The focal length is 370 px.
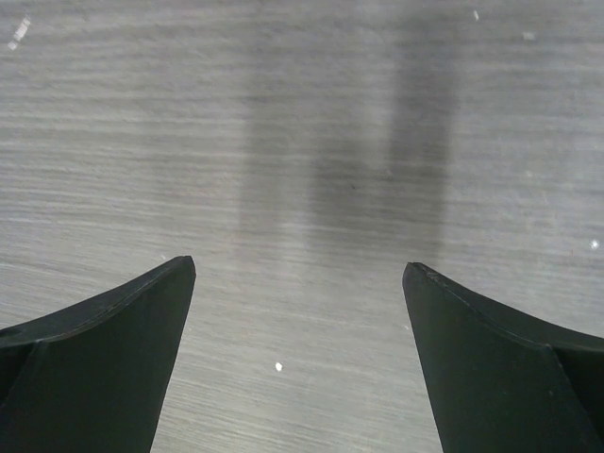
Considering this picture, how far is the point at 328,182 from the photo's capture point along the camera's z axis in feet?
0.592

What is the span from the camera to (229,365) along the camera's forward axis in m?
0.232

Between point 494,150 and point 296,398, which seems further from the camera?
point 296,398

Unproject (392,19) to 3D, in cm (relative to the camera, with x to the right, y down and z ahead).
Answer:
(3.7, -8.6, 15.3)

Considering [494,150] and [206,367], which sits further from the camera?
[206,367]

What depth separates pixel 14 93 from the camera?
216 mm

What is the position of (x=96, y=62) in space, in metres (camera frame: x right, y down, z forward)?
(-0.110, -0.087, 0.195)

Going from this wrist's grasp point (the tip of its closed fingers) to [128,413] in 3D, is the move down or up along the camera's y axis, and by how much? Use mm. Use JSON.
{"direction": "down", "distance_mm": 32}

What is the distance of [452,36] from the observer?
0.148 m

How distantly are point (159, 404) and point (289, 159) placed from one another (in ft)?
0.385

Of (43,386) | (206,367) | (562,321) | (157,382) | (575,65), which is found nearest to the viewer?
(43,386)

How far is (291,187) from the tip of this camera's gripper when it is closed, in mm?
53

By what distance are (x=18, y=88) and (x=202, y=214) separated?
134 mm

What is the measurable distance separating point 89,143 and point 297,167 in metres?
0.126

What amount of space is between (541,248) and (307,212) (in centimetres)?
10.8

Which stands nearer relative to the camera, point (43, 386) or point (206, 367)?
point (43, 386)

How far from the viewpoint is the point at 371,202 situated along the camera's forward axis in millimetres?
178

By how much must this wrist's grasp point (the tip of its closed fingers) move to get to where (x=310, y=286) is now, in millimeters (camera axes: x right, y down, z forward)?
(6, 15, 51)

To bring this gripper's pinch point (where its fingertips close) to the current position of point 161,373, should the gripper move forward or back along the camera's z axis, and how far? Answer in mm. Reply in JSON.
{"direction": "back", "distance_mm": 31}

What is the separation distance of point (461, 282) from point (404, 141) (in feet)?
0.240

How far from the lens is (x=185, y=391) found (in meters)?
0.250

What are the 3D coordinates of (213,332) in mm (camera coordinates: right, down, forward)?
(-55, 66, 228)

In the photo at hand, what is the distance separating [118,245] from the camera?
8.99 inches

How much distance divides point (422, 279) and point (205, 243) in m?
0.127

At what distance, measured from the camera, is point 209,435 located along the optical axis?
0.257 metres

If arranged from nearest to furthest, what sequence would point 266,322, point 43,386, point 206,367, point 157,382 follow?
1. point 43,386
2. point 157,382
3. point 266,322
4. point 206,367

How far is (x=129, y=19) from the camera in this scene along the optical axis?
0.183 meters
